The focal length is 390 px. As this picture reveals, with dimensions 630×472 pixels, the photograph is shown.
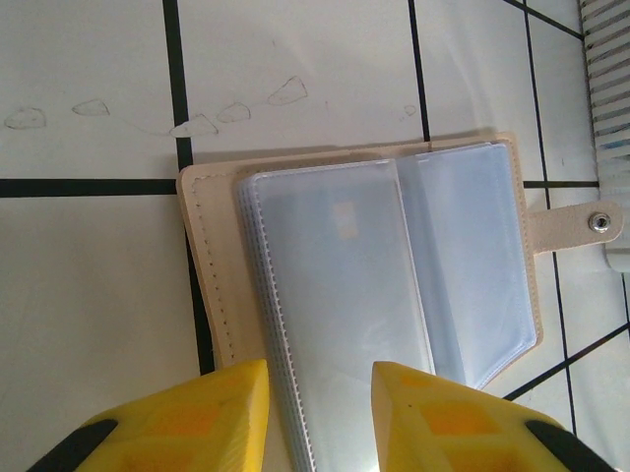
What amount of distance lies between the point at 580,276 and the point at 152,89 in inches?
9.86

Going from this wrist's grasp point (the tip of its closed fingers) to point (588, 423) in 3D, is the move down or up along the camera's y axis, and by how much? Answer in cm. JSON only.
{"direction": "down", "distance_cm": 7.4}

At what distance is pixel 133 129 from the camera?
0.094 m

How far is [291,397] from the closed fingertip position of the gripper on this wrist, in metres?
0.014

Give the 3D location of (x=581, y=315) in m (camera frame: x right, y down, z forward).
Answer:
(0.160, 0.046, 0.230)

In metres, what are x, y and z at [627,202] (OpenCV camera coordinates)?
(0.198, -0.023, 0.243)

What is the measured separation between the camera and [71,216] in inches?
3.38

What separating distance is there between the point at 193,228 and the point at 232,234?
0.033 ft

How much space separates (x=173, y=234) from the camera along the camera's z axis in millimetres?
98

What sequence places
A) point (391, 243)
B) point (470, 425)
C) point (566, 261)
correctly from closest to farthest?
point (470, 425)
point (391, 243)
point (566, 261)

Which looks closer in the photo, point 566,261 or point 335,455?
point 335,455

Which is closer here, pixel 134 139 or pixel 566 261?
pixel 134 139

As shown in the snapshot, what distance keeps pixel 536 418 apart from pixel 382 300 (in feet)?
0.203

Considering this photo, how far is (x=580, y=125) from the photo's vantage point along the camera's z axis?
0.248 meters

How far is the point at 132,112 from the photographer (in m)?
0.095

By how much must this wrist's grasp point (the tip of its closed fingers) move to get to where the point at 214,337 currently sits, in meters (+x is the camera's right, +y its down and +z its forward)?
(-0.026, -0.009, 0.004)

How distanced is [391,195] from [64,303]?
97mm

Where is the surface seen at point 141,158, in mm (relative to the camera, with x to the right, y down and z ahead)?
(-42, -20, 95)

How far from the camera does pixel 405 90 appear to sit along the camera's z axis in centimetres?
15.2

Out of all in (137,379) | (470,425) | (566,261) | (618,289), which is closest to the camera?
(470,425)

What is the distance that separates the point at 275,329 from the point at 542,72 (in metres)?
0.222

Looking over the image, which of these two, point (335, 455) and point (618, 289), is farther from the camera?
point (618, 289)

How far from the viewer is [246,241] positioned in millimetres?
101

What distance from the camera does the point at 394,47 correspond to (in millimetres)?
151

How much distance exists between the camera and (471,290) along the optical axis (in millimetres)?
155

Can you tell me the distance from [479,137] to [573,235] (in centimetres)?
7.4

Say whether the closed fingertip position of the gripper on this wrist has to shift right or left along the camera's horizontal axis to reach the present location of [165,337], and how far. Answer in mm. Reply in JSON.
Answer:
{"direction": "left", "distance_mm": 38}
